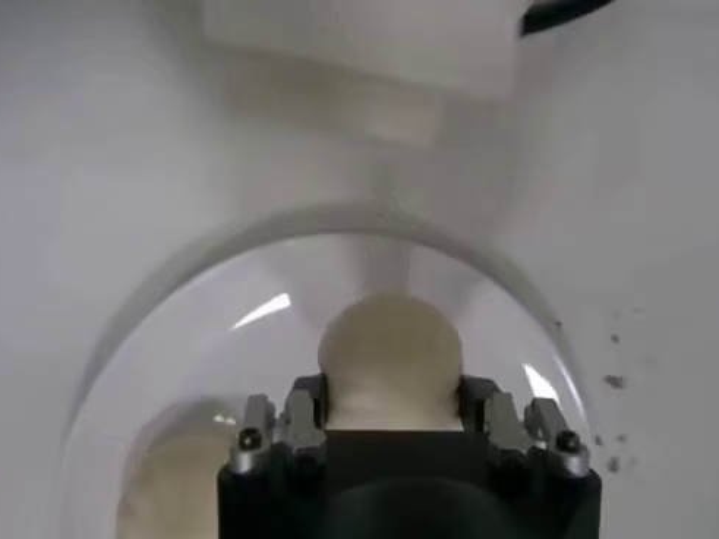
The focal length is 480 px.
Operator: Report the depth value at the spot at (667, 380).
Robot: 32.8 centimeters
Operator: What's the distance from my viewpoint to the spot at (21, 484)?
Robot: 27.7 centimeters
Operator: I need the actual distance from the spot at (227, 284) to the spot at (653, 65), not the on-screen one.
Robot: 33.5 centimeters
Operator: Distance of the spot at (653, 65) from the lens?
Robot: 34.1 centimeters
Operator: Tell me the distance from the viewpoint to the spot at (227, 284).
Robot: 27.2 centimeters
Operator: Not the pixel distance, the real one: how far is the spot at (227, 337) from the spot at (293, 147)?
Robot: 12.5 centimeters
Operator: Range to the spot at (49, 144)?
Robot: 29.0 centimeters
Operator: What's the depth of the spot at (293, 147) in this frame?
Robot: 30.7 centimeters
